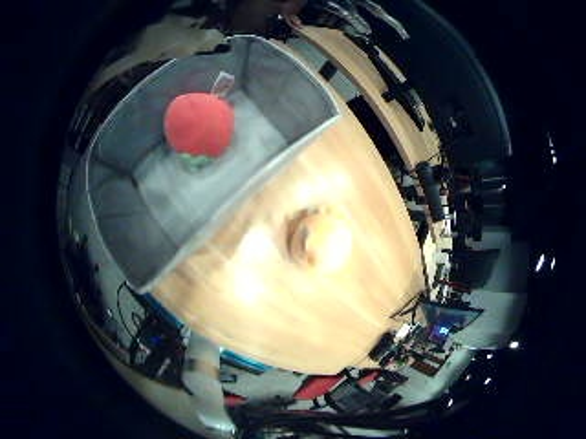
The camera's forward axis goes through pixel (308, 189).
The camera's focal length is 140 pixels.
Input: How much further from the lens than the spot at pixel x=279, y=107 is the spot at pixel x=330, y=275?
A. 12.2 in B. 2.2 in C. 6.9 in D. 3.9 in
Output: D
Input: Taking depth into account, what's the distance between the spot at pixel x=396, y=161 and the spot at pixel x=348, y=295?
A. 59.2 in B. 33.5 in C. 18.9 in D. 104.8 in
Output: A
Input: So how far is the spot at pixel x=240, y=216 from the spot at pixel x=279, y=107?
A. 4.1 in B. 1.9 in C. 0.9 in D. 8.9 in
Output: D
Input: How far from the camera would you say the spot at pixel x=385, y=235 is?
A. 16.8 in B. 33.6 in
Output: A
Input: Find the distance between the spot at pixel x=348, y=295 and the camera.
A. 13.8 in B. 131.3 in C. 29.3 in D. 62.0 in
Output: A
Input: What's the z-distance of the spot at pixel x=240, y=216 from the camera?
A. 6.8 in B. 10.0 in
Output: B
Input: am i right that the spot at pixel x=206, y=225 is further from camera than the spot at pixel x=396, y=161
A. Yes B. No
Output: B
